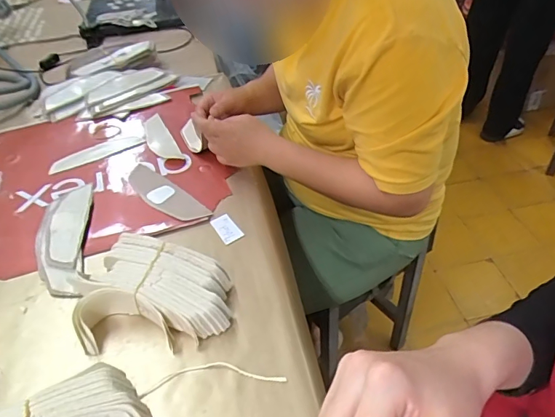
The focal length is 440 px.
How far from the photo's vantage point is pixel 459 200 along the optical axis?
1.627m

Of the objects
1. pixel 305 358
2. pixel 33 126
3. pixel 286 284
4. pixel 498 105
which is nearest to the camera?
pixel 305 358

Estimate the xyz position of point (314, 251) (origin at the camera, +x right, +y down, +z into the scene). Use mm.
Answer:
(60, 69, 708)

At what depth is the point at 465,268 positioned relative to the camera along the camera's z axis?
1.409m

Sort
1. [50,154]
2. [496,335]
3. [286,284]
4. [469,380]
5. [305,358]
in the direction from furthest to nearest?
[50,154]
[286,284]
[305,358]
[496,335]
[469,380]

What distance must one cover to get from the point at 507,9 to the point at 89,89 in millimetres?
1534

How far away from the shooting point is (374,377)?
239 mm

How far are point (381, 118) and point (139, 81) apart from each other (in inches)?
22.86

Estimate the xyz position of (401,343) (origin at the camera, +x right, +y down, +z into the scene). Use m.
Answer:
(0.341, 0.373, 1.207)

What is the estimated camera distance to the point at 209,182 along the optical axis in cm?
67.6

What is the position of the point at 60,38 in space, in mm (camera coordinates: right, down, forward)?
(-570, -446, 1169)

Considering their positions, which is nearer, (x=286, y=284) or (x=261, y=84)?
(x=286, y=284)

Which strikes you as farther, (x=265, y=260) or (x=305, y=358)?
(x=265, y=260)

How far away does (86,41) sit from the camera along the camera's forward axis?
1.175 meters

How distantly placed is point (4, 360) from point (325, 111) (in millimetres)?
479

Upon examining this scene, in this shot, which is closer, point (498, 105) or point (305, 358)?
point (305, 358)

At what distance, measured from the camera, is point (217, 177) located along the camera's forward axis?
2.253 feet

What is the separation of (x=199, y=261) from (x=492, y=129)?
173.7 cm

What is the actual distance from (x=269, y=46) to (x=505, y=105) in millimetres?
1367

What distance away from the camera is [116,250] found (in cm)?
53.8

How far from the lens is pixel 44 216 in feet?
2.106

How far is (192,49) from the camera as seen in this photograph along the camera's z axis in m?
1.083

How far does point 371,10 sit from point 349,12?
3.6 cm
